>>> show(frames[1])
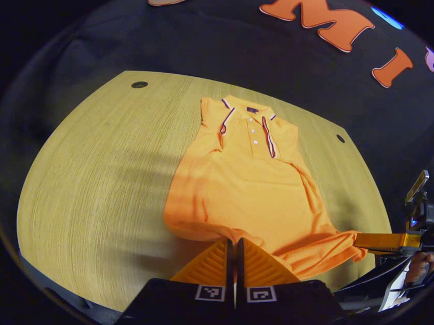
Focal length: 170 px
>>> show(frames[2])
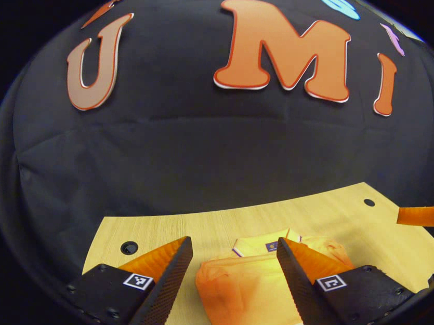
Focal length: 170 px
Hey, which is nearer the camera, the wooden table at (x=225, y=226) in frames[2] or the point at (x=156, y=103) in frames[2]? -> point at (x=156, y=103) in frames[2]
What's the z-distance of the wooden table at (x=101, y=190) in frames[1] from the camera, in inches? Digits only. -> 9.3
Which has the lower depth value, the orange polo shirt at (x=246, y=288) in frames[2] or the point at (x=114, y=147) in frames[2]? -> orange polo shirt at (x=246, y=288) in frames[2]
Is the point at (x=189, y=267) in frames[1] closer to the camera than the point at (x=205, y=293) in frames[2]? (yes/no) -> yes
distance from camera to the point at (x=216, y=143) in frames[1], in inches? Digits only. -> 14.2
